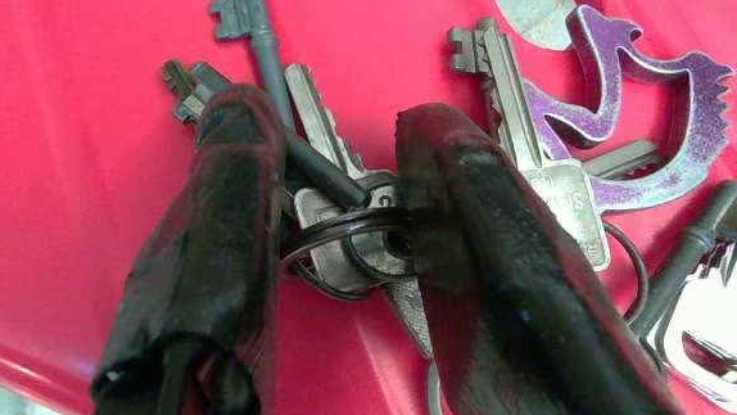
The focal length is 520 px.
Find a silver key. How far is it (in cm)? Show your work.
Location: (484, 54)
Edge pixels: (467, 31), (608, 261)
Span in the image = sqrt((608 - 467)^2 + (261 - 31)^2) = 270 px
Physical span: about 5.9 cm
Distance from the camera = focal length * physical span / span in the image = 520 * 5.9 / 270 = 11.4 cm
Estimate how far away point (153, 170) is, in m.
0.110
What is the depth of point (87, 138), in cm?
11.1
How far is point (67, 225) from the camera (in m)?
0.103
